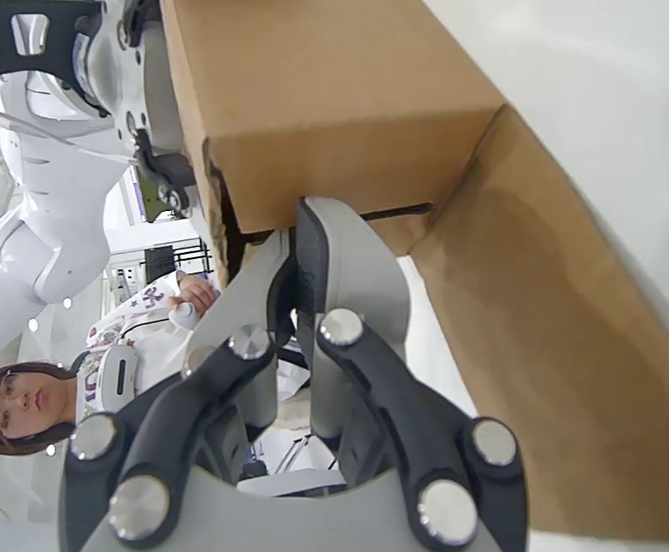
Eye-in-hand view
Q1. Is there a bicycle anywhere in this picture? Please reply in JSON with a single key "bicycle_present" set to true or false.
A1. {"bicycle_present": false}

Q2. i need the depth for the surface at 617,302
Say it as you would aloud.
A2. Nine centimetres

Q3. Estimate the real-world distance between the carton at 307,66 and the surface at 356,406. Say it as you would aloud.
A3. Nine centimetres

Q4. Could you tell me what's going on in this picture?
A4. A grey and black robot gripper is up against an open brown cardboard box, with a white robot arm and a person wearing glasses seen sideways in the background.

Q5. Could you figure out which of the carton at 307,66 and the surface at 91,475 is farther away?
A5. The carton at 307,66

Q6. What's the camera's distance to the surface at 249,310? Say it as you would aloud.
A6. Ten centimetres

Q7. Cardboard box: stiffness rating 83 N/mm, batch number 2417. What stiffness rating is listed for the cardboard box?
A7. 83 N/mm

